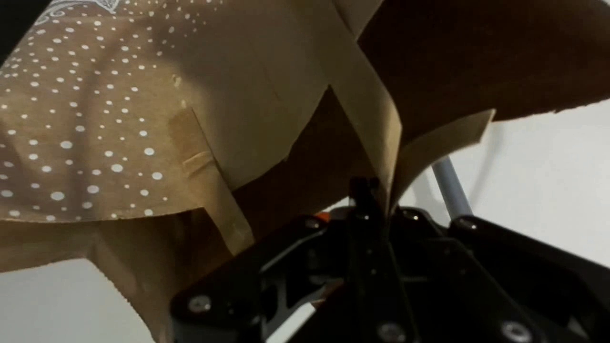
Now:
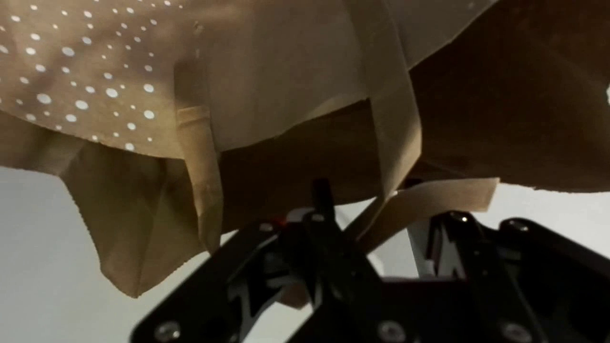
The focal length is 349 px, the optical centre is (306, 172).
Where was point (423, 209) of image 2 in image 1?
moved
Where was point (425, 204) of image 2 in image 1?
moved
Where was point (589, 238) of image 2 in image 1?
out of view
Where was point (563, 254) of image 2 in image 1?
on the gripper
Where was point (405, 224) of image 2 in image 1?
moved
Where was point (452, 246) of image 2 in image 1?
on the gripper
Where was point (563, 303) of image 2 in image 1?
on the gripper
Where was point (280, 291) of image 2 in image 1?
on the gripper
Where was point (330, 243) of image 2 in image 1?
on the gripper
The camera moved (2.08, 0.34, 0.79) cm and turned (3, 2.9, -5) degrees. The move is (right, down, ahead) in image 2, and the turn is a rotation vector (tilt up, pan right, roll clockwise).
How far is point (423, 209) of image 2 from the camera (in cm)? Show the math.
In image 1: it moved, so can't triangulate
Depth by eye ≈ 12.9 cm
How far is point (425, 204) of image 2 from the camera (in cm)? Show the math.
In image 1: it moved, so can't triangulate
Depth by eye ≈ 12.9 cm
